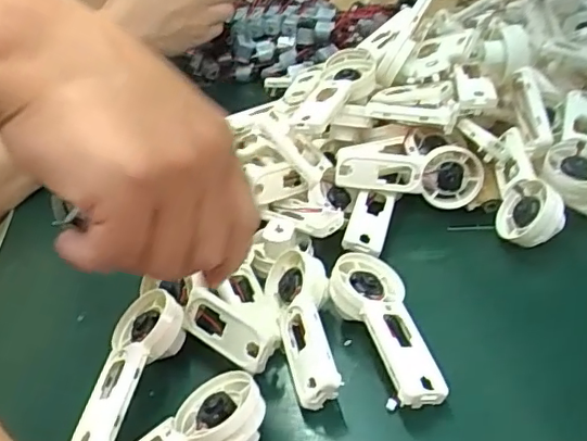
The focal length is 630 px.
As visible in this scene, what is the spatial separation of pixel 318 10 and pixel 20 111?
0.490 m

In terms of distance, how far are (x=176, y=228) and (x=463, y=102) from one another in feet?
0.806

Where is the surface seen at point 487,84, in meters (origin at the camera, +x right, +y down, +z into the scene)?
(0.129, -0.090, 0.418)

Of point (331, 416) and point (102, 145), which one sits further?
point (331, 416)

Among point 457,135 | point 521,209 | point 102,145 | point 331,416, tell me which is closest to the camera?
point 102,145

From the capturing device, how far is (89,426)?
28.9 cm

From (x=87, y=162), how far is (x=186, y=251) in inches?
2.30

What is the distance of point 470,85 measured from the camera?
1.393 ft

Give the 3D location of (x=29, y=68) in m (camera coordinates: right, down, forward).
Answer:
(-0.091, -0.052, 0.216)

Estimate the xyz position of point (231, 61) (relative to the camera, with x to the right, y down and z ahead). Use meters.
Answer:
(-0.066, -0.170, 0.674)

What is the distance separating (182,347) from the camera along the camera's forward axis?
1.111 ft

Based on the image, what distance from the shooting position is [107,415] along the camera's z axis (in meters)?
0.292

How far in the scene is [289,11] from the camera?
674 mm

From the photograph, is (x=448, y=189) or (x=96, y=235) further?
(x=448, y=189)

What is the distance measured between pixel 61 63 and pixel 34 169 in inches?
1.52

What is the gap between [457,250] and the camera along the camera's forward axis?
39.8 cm

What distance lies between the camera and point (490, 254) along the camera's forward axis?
0.392 metres

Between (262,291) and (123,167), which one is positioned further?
(262,291)

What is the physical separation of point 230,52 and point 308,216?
35.4cm

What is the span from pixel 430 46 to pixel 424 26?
0.141 ft

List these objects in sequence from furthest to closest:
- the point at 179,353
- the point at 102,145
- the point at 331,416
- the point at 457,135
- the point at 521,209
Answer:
the point at 457,135
the point at 521,209
the point at 179,353
the point at 331,416
the point at 102,145

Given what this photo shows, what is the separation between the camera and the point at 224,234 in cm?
26.8

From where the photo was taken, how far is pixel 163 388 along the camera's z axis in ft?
1.074
